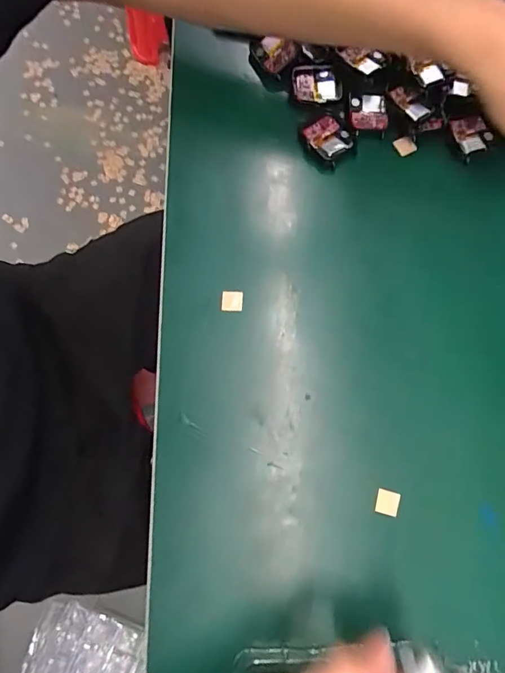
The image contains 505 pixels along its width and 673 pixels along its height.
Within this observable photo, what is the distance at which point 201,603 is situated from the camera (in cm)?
30.9

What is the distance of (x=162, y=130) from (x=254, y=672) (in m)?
1.298

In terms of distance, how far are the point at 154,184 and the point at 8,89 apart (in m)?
0.509

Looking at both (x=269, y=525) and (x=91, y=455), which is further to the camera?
(x=91, y=455)

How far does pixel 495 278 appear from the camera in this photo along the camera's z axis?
43.0cm

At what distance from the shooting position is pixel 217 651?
0.984 feet

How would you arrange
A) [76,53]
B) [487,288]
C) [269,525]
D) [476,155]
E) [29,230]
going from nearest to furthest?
[269,525]
[476,155]
[487,288]
[29,230]
[76,53]

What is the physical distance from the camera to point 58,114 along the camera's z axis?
4.175ft

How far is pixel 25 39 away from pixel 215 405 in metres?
1.503

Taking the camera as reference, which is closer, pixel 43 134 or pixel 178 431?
pixel 178 431

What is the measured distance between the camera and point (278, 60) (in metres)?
0.397

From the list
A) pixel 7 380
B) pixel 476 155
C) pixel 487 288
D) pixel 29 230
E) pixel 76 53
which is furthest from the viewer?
pixel 76 53

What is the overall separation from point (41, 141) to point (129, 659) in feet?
4.156

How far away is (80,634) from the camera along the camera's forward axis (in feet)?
2.871

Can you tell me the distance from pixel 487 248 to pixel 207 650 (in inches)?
15.63

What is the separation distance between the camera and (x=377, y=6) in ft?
0.974

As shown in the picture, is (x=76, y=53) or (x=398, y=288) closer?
(x=398, y=288)

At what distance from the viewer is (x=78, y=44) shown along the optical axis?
1.354 metres

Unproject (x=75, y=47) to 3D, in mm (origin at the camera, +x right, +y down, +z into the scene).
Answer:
(-525, -860, 1346)

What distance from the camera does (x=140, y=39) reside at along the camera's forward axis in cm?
131.6

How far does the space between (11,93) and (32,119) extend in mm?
100

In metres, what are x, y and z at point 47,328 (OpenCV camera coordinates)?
(-0.227, -0.009, 0.500)

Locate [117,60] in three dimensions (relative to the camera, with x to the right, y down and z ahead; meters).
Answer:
(-0.399, -0.816, 1.339)
